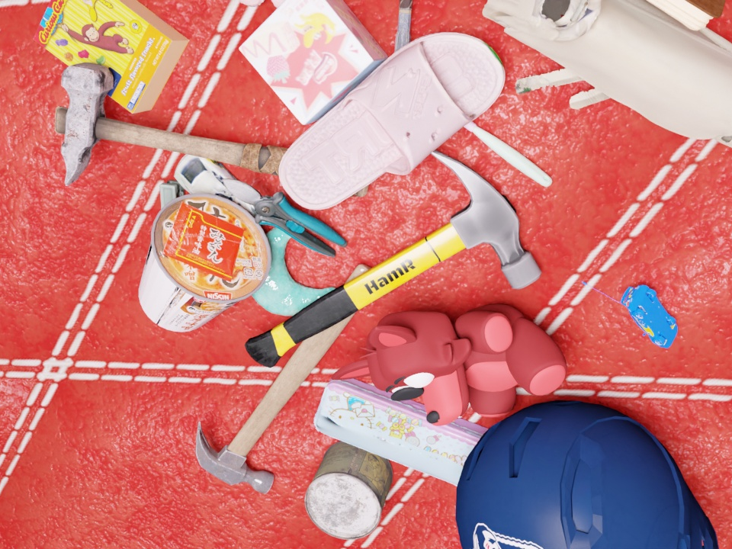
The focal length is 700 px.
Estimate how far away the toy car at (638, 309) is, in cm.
72.3
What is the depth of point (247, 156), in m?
0.69
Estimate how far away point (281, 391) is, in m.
0.79
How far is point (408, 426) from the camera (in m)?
0.80
